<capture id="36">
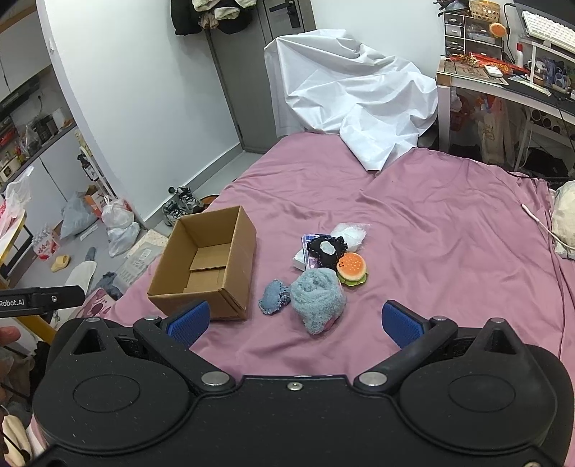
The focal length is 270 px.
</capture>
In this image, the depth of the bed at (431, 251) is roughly 42.5 cm.
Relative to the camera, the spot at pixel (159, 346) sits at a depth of 6.8 cm.
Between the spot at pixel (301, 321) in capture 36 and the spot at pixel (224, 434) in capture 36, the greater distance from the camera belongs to the spot at pixel (301, 321) in capture 36.
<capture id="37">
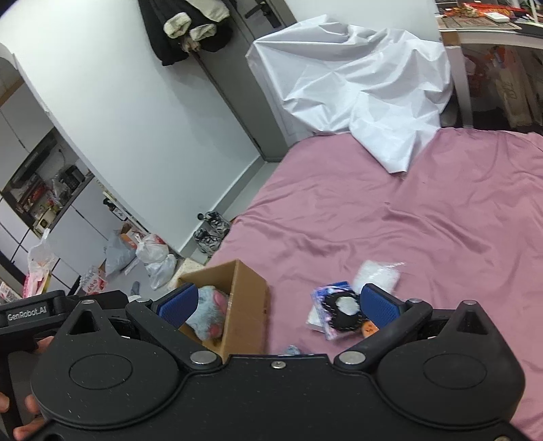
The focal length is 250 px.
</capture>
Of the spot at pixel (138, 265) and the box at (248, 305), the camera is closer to the box at (248, 305).
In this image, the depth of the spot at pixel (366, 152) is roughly 54.4 cm.
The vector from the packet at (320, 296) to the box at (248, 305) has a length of 11.2 cm.
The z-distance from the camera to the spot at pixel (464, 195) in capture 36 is 50.9 cm.
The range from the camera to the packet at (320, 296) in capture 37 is 31.1 cm.
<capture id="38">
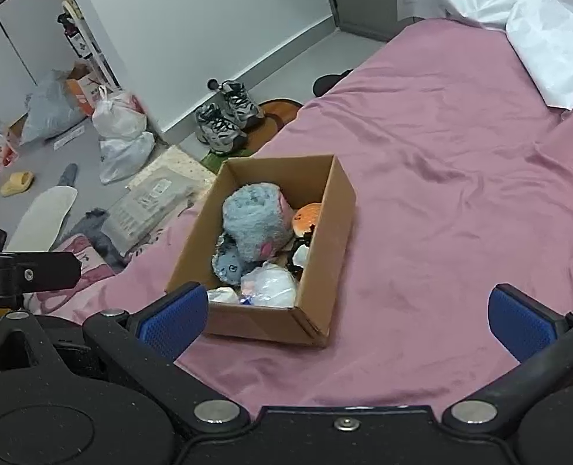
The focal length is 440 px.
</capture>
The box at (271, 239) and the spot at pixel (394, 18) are 133.9 cm apart.
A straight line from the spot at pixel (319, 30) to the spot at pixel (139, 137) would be 88.1 cm long.
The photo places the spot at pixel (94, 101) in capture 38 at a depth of 177.9 cm.
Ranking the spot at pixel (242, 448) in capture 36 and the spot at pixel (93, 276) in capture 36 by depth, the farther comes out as the spot at pixel (93, 276) in capture 36.
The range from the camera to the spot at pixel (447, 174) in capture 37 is 38.3 cm.
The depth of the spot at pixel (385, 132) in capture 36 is 76.6 cm.
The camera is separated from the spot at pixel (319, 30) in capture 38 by 173.2 cm.
